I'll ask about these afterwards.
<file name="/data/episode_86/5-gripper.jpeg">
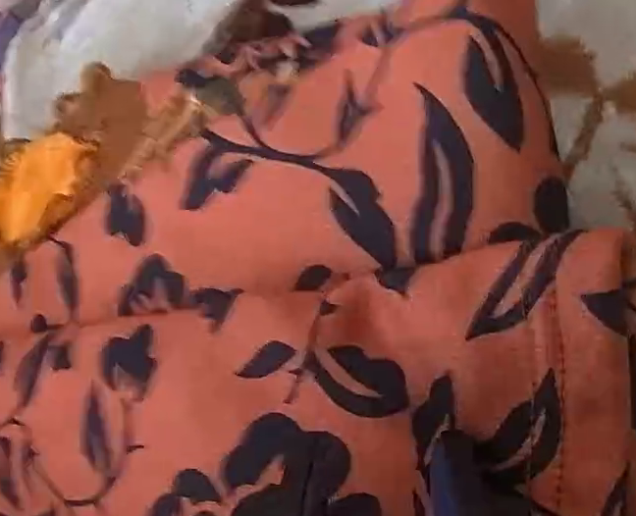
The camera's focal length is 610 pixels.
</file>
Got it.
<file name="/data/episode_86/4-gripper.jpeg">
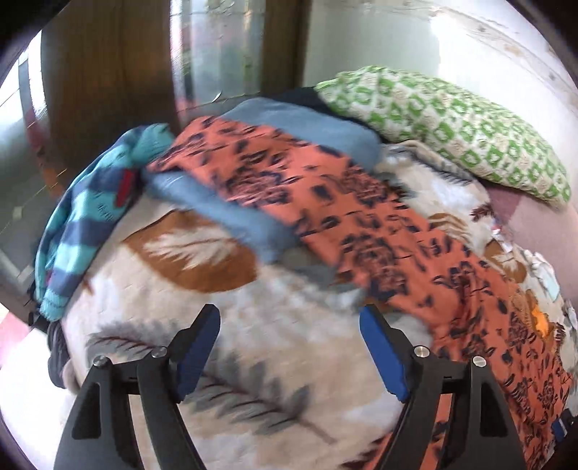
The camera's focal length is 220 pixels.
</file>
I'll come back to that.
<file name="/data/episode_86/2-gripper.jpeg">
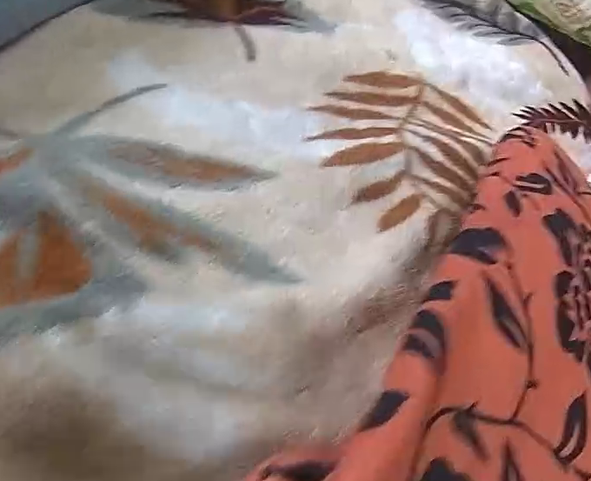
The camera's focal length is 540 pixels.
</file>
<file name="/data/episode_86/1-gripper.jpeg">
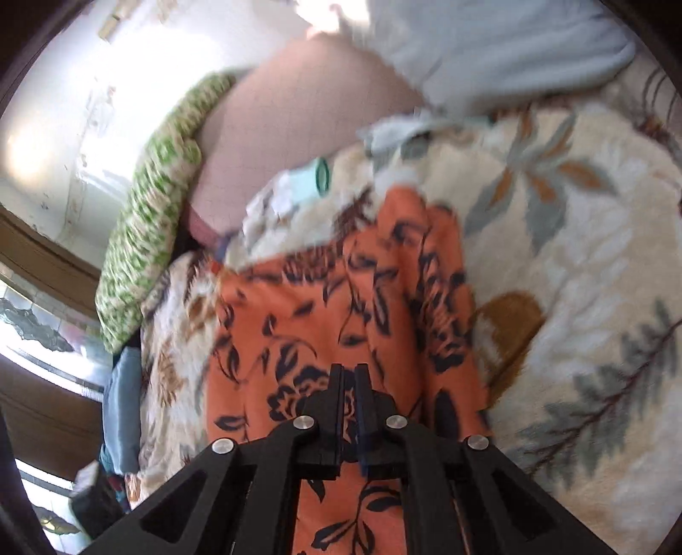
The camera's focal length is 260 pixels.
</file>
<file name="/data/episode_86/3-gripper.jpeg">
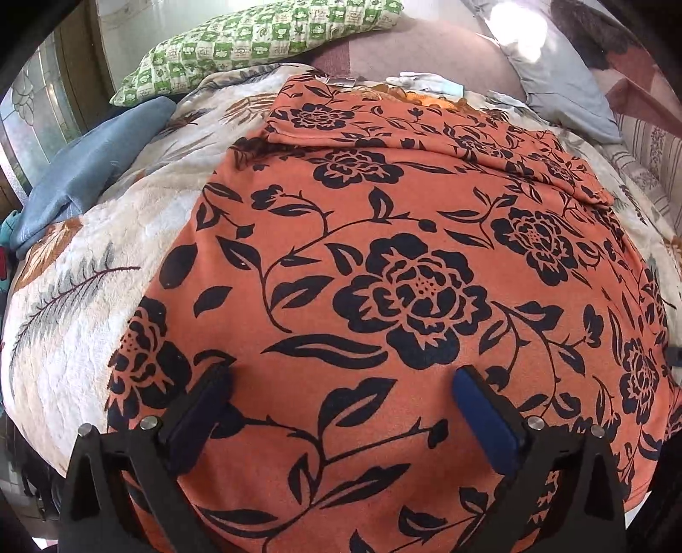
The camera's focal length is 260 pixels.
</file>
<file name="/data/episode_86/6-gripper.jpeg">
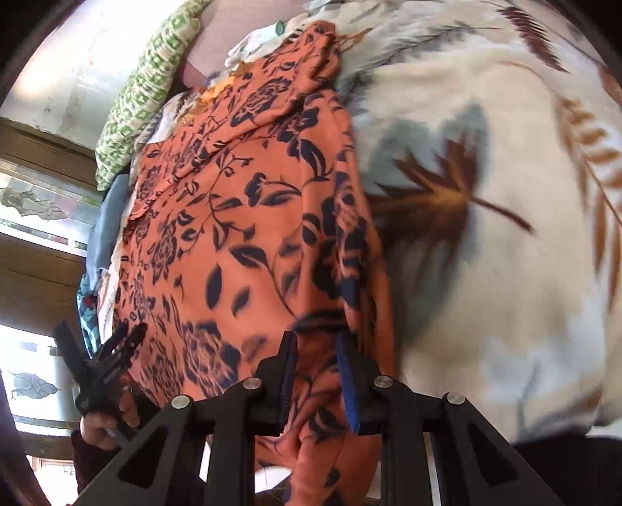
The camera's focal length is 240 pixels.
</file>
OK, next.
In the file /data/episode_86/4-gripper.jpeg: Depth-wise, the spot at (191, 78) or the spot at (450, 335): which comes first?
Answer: the spot at (450, 335)
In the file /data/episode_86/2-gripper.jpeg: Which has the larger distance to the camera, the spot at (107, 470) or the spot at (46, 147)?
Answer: the spot at (46, 147)
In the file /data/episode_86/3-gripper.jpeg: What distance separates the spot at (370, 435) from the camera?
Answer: 8.9cm
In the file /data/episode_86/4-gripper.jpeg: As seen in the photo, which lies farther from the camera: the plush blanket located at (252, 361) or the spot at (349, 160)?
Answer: the spot at (349, 160)
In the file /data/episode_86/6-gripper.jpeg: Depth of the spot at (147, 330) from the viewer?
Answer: 23.8cm
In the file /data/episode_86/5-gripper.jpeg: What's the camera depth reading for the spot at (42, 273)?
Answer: 22.5cm
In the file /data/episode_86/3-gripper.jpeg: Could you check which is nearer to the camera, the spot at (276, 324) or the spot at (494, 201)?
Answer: the spot at (276, 324)
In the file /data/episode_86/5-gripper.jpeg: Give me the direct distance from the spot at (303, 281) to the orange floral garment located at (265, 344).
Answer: 2.1cm
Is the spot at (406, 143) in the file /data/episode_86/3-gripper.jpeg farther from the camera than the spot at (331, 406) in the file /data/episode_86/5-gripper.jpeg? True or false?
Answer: true
